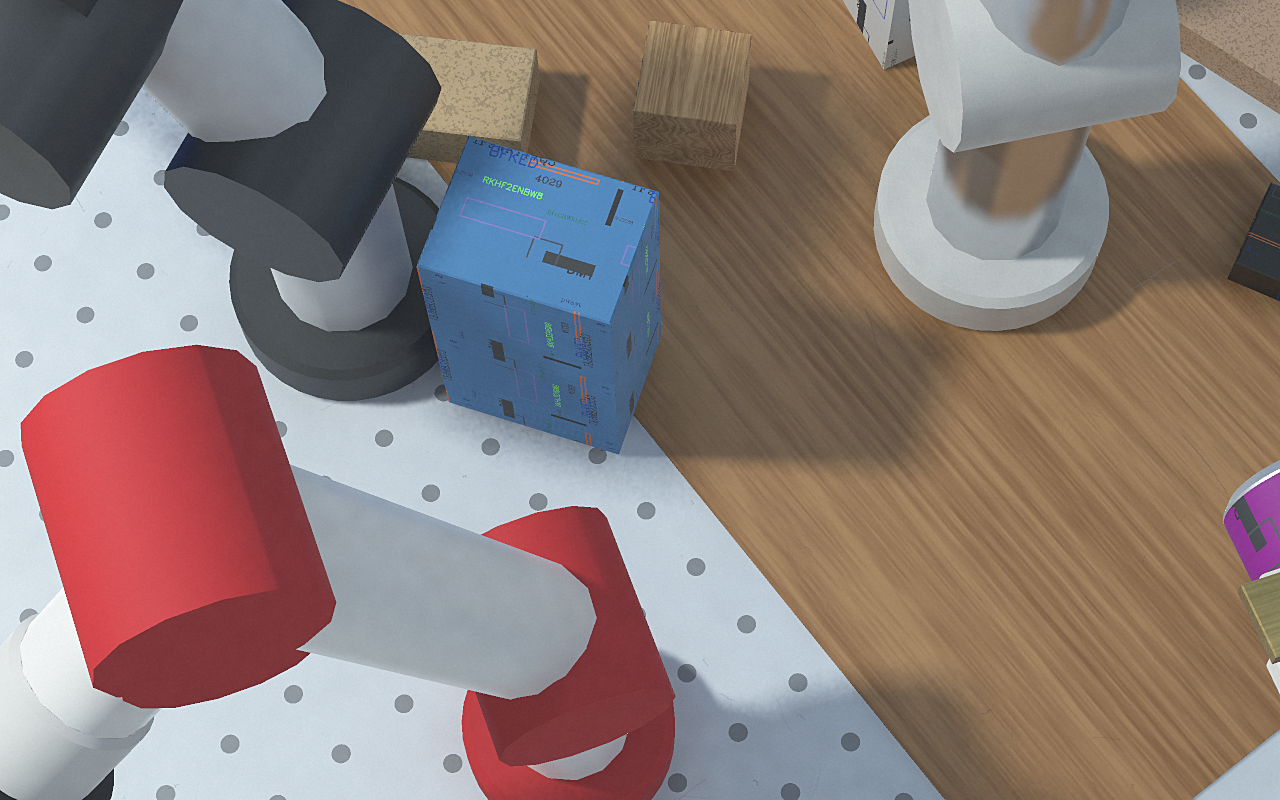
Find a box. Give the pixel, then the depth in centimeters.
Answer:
(544, 293), 103.9 centimeters

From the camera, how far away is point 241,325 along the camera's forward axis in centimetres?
117.9

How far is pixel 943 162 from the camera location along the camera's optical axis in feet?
3.724

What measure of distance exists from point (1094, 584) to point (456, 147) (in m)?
0.378

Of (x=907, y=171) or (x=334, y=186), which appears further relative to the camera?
(x=907, y=171)

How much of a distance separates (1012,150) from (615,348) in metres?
0.194

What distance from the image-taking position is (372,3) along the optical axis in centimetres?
127.6

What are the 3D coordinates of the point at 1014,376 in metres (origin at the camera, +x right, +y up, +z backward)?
(0.182, 0.011, -1.197)

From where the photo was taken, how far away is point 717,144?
3.982ft

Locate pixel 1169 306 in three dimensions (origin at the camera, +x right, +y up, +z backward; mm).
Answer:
(260, 46, -1209)

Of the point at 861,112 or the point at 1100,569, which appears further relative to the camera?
the point at 861,112

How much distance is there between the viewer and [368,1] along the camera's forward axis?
50.27 inches

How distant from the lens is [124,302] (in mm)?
1218

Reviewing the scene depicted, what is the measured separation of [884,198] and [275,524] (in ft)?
1.825

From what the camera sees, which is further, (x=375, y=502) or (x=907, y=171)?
(x=907, y=171)

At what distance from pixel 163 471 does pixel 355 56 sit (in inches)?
14.58

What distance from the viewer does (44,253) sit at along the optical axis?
4.031 ft

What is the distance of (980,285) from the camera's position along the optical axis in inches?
46.30
